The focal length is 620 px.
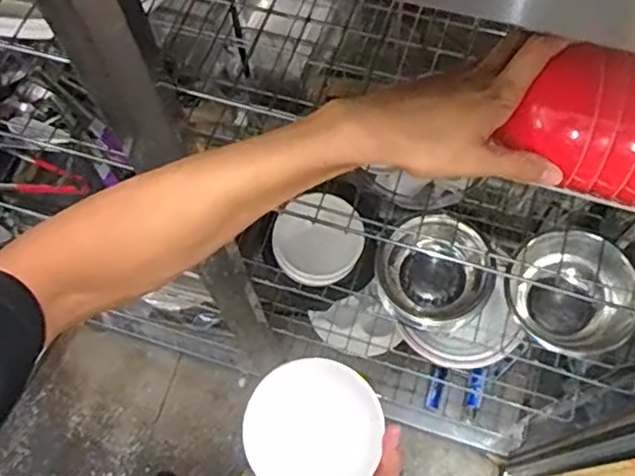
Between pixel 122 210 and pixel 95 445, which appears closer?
pixel 122 210

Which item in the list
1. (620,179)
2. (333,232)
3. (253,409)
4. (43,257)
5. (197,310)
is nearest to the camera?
(43,257)

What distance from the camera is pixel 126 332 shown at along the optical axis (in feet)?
5.04

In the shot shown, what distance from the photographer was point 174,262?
0.42 metres

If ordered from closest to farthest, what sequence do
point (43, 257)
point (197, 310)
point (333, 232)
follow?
point (43, 257) < point (333, 232) < point (197, 310)

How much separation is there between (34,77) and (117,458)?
1.00 meters

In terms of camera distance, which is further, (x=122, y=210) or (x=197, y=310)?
(x=197, y=310)

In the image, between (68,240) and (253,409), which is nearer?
(68,240)

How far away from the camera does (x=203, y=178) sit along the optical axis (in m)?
0.40

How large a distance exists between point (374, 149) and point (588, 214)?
868 mm

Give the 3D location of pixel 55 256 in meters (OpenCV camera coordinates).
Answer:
(-0.165, 0.012, 0.388)

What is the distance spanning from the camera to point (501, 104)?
41.6cm

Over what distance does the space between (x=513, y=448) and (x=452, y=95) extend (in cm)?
111.5

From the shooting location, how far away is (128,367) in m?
1.64

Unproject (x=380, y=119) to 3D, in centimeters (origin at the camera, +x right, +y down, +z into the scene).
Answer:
(4.1, -7.7, 40.3)

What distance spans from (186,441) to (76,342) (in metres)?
0.41

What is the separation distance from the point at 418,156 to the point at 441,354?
0.74m

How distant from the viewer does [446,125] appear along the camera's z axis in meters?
0.41

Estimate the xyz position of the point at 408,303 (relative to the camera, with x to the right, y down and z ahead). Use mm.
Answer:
(121, 87, 819)

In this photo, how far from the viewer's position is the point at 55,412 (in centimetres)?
160.2

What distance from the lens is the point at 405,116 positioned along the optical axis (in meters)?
0.41

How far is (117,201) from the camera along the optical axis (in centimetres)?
39.8

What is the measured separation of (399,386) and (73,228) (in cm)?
109.7
